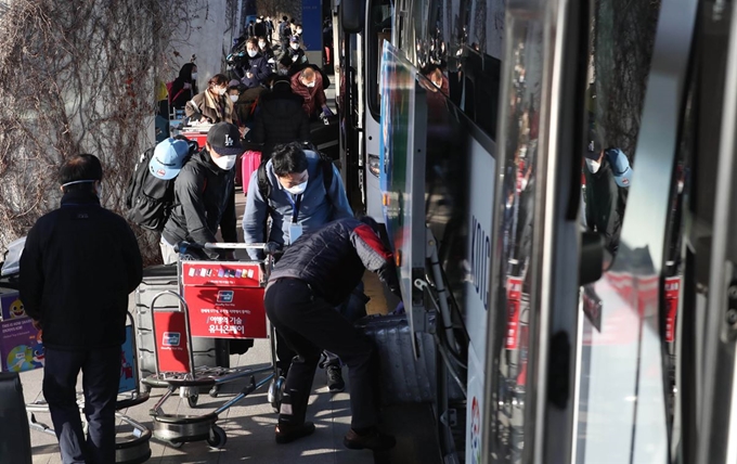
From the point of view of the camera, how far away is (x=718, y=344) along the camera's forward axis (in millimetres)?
1414

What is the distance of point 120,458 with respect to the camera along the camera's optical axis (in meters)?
5.39

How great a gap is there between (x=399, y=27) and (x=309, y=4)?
60.8ft

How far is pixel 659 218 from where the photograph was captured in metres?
1.84

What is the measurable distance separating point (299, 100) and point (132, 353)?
6414 millimetres

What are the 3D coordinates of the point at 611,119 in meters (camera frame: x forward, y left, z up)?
(2.11, -0.51, 0.24)

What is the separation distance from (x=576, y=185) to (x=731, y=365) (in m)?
0.43

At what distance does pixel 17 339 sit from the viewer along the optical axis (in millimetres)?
5277

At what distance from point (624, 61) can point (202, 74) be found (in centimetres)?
1366

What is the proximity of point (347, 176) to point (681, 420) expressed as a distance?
10636mm

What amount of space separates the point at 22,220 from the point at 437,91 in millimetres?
5051

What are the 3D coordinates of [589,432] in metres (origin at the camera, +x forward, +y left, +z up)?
(2.02, -0.44, -0.40)

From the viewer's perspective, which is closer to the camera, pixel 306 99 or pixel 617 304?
pixel 617 304

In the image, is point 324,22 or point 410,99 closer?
point 410,99

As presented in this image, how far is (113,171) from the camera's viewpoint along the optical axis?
930 cm

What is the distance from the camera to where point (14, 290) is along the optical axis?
5301mm

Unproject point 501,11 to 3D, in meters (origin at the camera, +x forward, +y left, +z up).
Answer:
(3.27, -0.43, 0.72)

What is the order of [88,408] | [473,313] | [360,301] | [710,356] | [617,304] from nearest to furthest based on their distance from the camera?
[710,356], [617,304], [473,313], [88,408], [360,301]

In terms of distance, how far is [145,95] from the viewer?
31.4 feet

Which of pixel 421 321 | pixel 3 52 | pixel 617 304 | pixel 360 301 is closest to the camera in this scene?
pixel 617 304

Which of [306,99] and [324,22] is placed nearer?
[306,99]

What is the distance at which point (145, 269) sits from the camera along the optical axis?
6254 millimetres

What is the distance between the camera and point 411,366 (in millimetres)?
6027
